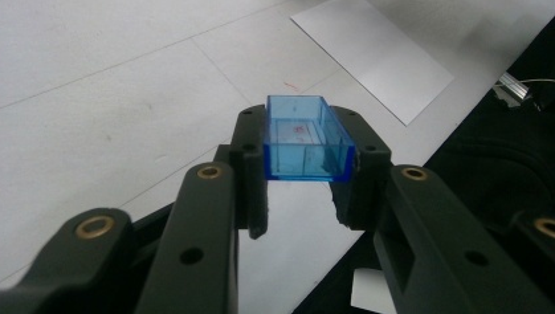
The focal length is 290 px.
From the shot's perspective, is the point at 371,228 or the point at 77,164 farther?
the point at 77,164

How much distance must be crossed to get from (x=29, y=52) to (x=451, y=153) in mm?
337

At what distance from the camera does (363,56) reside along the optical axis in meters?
0.27

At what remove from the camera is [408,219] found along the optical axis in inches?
2.71

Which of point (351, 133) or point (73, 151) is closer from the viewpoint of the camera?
point (351, 133)

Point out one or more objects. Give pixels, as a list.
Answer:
- box [305,138]

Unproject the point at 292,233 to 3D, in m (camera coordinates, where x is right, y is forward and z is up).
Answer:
(0.009, 0.180, -0.048)

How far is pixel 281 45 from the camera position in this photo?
0.25 meters

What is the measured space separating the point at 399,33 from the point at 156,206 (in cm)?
29.3

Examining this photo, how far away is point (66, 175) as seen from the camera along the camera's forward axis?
16.1cm

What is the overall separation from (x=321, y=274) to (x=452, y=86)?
23.8 cm

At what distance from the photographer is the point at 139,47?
8.43 inches

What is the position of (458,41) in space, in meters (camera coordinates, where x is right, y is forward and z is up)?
(0.210, 0.330, 0.133)

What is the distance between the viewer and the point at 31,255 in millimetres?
141

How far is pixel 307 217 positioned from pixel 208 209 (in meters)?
0.13

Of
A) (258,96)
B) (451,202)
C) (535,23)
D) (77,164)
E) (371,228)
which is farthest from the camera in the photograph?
(535,23)

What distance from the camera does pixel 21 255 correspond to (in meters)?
0.14

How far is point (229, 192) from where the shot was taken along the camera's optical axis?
72 mm
